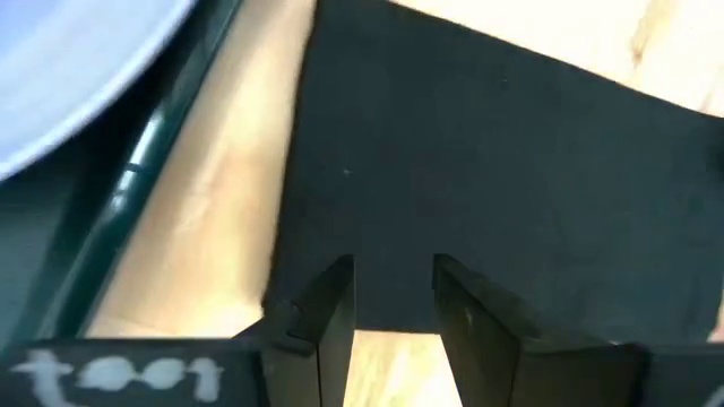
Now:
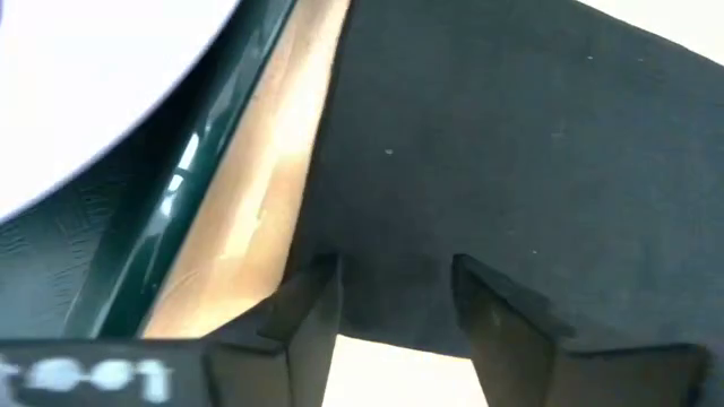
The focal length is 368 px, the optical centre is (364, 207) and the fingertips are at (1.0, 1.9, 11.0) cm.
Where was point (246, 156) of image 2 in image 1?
[196, 146]
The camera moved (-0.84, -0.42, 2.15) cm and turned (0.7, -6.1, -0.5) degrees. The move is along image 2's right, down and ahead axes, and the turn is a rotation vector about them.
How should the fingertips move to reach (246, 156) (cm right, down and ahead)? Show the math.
In image 1: (196, 146)
Lens distortion: small
With the camera's turn undone = (196, 146) rotated by (-0.7, 6.1, 0.5) degrees = (242, 152)
Parallax in x = 242 − 246 = -4 px, too small to triangulate
Depth by eye ≈ 9.4 cm
Right of the camera = (x − centre x) × depth ÷ focal length = (246 − 364) × 9.4 ÷ 368 = -3.0 cm
Down from the camera = (y − centre y) × depth ÷ focal length = (156 − 207) × 9.4 ÷ 368 = -1.3 cm
From the fingertips = (right, down, depth) − fingertips = (-3.0, -1.3, 9.4) − (1.0, 1.9, 11.0) = (-4.0, -3.2, -1.6) cm
Between the fingers? no
